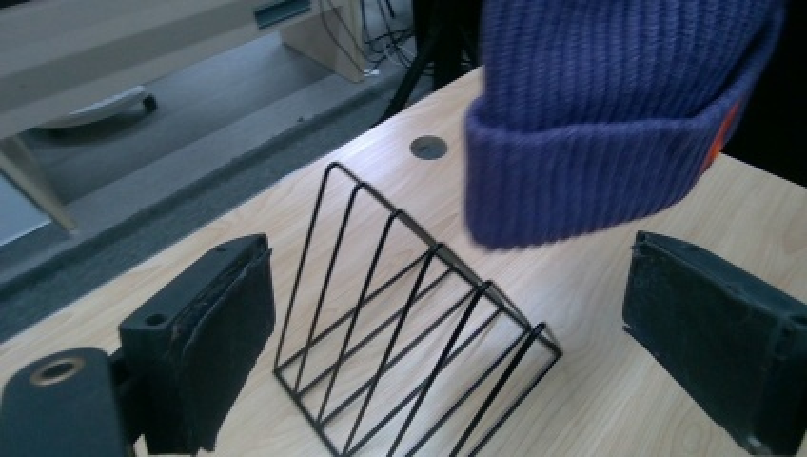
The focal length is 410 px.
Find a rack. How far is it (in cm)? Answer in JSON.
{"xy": [415, 357], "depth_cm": 35.5}
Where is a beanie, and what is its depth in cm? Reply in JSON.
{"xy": [621, 79], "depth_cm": 14.9}
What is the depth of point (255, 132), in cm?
150.4
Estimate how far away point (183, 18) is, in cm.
116.2
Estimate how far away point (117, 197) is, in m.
1.31
